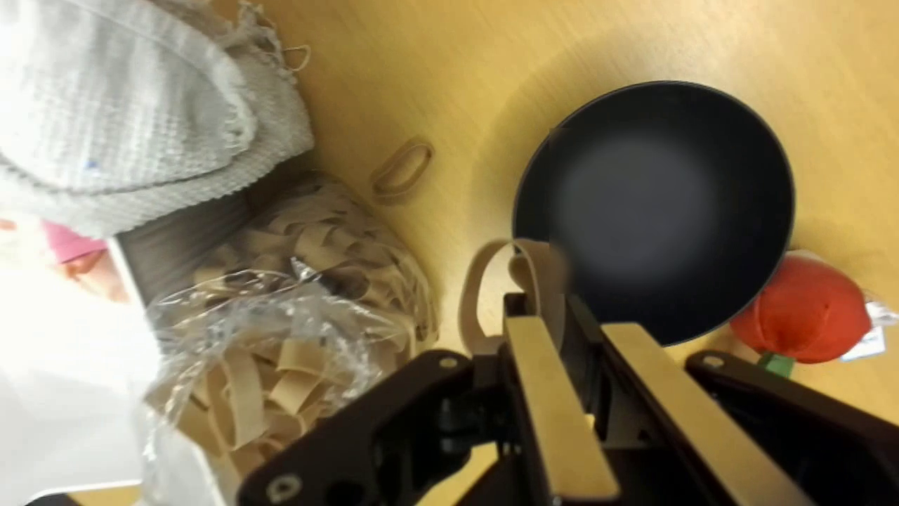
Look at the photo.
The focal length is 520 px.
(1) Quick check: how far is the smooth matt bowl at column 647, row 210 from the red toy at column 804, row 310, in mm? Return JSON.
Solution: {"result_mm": 119}
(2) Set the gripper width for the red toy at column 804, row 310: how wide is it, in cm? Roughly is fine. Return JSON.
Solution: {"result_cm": 7}
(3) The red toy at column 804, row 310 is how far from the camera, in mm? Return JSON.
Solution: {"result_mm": 338}
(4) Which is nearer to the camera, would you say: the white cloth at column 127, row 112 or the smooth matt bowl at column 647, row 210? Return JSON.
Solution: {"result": "white cloth"}
